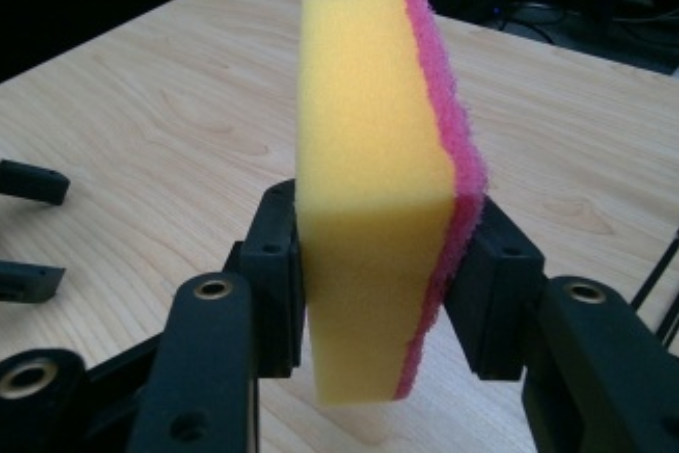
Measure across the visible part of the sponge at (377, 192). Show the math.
Actual size ≈ 2.9 cm
Opposite edges: (297, 192), (482, 192)
Size in pixels = 482 - 297 = 185 px
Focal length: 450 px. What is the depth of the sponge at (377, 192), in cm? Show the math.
Distance from the camera = focal length * actual size / size in pixels = 450 * 2.9 / 185 = 7.1 cm
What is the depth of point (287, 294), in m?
0.075
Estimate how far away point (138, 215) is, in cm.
29.5
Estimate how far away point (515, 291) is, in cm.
7.5
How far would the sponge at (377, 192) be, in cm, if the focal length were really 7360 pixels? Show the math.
Distance from the camera = focal length * actual size / size in pixels = 7360 * 2.9 / 185 = 115.4 cm
